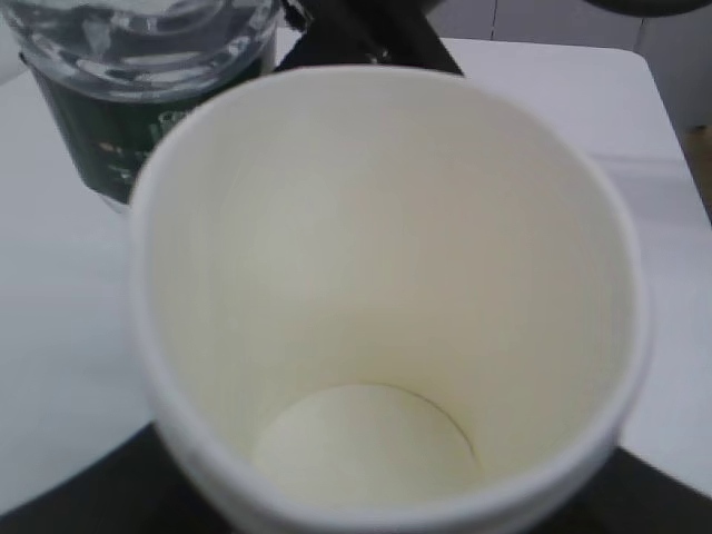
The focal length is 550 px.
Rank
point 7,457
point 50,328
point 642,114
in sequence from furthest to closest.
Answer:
point 642,114 → point 50,328 → point 7,457

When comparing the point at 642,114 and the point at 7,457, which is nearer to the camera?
the point at 7,457

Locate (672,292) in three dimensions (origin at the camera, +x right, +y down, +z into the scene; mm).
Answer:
(157, 21, 273)

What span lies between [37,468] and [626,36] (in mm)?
1490

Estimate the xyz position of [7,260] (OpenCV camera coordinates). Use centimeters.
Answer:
(-19.1, 0.7, 30.3)

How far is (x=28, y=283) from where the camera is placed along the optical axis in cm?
29.0

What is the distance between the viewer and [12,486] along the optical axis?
206 mm

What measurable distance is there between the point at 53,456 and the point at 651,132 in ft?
1.342

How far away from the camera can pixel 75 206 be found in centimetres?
34.1

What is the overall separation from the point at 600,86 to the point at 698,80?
1219 mm

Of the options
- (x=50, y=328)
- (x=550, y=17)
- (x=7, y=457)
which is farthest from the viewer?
(x=550, y=17)

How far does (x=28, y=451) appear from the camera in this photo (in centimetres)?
21.6

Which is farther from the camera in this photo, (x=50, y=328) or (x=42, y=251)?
(x=42, y=251)

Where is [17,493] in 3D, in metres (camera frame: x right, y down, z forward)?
(-0.125, 0.090, 0.204)

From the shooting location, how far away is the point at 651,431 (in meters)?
0.215

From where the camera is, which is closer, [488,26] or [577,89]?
[577,89]

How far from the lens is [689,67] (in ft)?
4.580

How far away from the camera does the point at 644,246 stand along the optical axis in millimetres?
300

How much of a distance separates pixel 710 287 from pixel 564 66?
0.284 metres

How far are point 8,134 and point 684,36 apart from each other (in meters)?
1.468

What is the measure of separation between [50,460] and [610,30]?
57.37 inches

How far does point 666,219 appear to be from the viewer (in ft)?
1.042

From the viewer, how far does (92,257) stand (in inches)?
11.98
